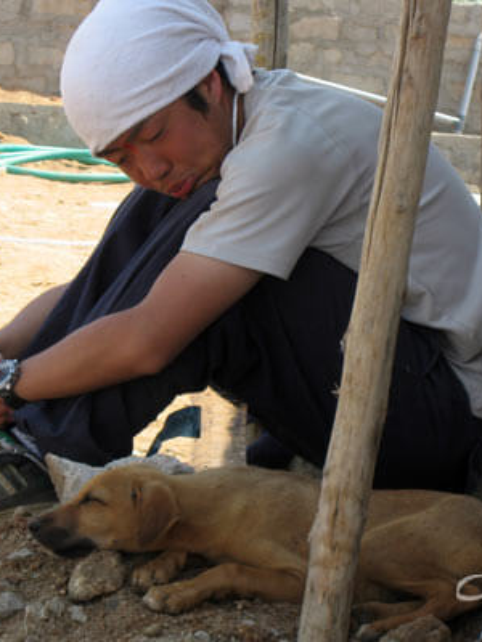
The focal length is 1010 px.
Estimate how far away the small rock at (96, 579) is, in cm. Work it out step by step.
Opposite edges: (68, 578), (126, 578)
Real span ≈ 12.1 cm
Span in the image = 126 − 68 = 58 px
Depth = focal length × real span ÷ span in the image = 1010 × 12.1 ÷ 58 = 210.7 cm
